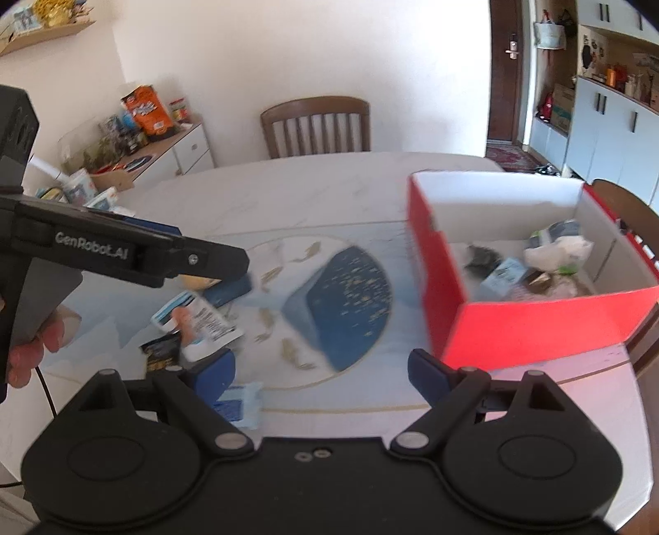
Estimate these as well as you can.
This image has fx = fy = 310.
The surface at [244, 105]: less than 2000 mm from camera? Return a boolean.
True

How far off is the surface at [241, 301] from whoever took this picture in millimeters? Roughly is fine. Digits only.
377

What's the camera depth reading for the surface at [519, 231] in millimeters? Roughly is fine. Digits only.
381

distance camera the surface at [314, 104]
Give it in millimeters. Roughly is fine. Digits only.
1097

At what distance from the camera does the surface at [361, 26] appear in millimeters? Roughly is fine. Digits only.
878

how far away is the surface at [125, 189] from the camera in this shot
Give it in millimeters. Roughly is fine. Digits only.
764

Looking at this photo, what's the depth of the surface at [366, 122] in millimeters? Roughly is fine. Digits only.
1107

